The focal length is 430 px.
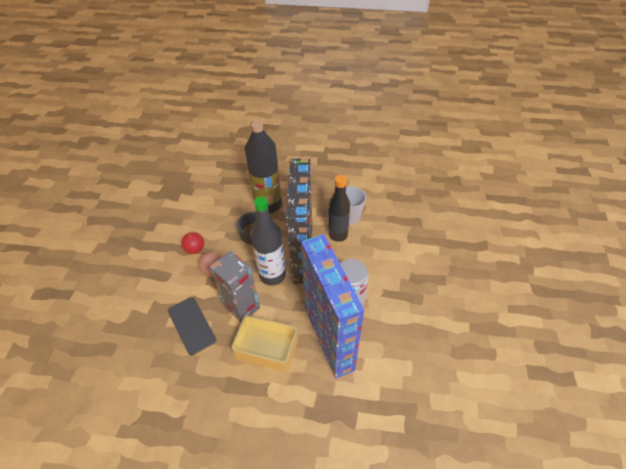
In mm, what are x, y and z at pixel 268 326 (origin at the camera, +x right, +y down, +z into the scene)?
(-113, 234, 1090)

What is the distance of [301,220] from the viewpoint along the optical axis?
3.227 ft

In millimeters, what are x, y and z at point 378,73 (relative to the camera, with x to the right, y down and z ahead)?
(280, -692, 1854)

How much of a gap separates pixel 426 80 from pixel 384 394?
1341 millimetres

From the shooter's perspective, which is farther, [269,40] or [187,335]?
[269,40]

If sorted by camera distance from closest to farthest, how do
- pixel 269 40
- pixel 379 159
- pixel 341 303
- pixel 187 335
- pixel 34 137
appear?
pixel 341 303 < pixel 187 335 < pixel 379 159 < pixel 34 137 < pixel 269 40

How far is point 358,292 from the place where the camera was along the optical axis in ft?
3.471

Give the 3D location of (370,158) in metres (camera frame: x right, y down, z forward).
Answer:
(0.201, -0.267, 1.514)

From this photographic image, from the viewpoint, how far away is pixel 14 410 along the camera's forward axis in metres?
0.995

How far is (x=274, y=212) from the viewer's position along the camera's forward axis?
53.71 inches

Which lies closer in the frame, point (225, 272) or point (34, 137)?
point (225, 272)

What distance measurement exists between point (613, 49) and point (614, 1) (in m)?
0.525

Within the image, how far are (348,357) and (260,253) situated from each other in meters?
0.333

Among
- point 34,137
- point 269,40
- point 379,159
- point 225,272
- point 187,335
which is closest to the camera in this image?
point 225,272

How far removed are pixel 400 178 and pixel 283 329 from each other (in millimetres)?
676

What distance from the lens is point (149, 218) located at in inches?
53.48

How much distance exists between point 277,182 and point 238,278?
40.1cm

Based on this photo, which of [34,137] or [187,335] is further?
[34,137]

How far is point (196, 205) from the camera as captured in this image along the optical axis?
54.68 inches

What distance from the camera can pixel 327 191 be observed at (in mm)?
1419

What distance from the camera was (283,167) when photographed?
1494 millimetres

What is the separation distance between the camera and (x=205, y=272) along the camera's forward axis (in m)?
1.177

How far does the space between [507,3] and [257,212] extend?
2054 mm
